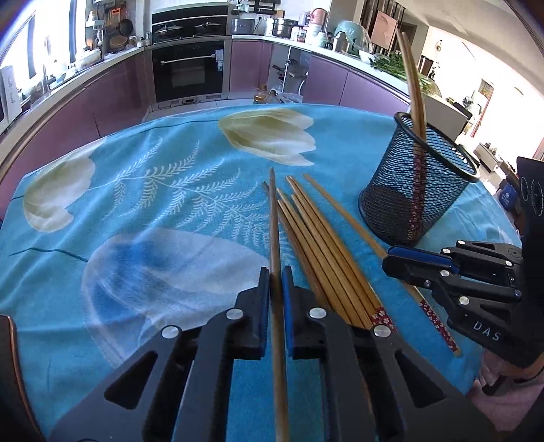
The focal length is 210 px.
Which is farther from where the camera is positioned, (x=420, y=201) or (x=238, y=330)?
(x=420, y=201)

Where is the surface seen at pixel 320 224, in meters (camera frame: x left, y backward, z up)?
(-0.038, -0.169, -0.004)

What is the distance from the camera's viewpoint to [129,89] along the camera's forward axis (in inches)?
44.77

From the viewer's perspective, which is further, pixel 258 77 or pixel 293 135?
pixel 258 77

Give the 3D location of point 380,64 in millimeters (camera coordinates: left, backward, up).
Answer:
(-463, -635, 676)

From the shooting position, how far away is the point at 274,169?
21.0cm

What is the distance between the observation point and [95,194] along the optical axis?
0.508ft

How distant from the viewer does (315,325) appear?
0.073 m

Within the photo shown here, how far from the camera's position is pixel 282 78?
150.7 cm

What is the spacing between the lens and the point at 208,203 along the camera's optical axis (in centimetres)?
17.2

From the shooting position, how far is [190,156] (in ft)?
0.666

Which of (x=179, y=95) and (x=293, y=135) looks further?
(x=179, y=95)

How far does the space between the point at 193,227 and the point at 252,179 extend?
7.4cm

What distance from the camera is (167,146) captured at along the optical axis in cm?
19.9

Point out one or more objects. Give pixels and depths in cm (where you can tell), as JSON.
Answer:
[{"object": "oven", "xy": [189, 68], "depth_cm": 160.3}, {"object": "black mesh cup", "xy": [418, 190]}, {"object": "blue floral cloth", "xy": [153, 190], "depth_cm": 16.8}]

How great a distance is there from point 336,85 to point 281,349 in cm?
119.1

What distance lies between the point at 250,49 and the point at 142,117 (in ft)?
4.283

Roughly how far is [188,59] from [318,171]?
2.220 m
